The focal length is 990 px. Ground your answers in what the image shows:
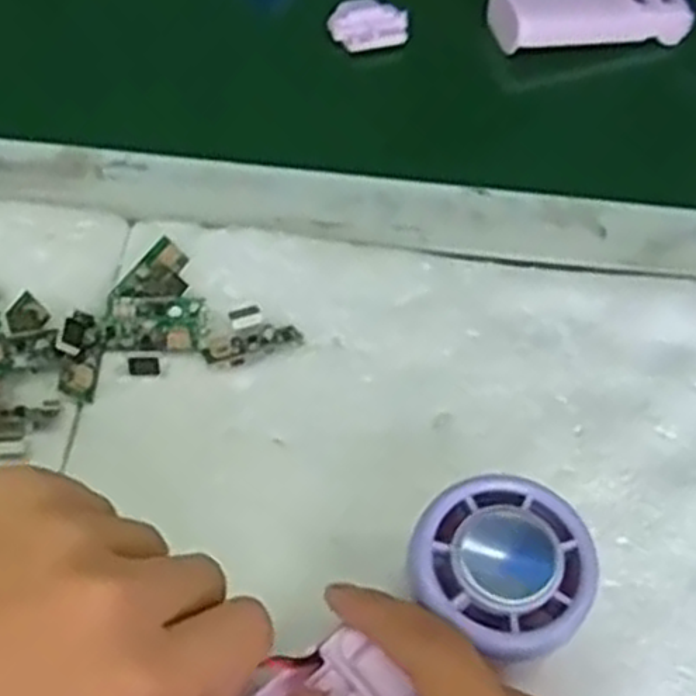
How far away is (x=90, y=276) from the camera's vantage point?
40.2cm

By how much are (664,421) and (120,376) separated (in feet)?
0.697

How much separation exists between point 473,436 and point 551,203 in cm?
14.1

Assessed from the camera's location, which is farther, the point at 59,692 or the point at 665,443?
the point at 665,443

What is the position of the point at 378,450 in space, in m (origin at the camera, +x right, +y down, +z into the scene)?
(0.012, 0.039, 0.369)

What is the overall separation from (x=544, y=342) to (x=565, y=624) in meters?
0.151

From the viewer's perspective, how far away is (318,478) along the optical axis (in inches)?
14.21

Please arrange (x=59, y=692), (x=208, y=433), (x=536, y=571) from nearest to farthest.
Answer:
(x=59, y=692) < (x=536, y=571) < (x=208, y=433)

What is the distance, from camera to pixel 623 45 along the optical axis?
536 mm

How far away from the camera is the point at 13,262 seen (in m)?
0.400

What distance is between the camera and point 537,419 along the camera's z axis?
0.382 m

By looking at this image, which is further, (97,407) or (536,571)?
(97,407)

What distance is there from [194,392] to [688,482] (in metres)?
0.190

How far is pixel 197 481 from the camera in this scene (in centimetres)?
35.3

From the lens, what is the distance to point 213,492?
352 mm

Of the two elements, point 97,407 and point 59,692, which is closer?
point 59,692

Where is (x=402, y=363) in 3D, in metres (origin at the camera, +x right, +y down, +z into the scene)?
(0.022, 0.006, 0.392)

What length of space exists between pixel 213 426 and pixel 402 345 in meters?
0.084

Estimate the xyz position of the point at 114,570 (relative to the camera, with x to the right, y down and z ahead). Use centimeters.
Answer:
(-5.7, 5.5, 23.9)

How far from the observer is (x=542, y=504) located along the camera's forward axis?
300 millimetres

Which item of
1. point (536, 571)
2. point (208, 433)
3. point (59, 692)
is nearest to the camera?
point (59, 692)

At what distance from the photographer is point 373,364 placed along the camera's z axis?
0.390 metres

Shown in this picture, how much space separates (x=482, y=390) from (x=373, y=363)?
4.4cm
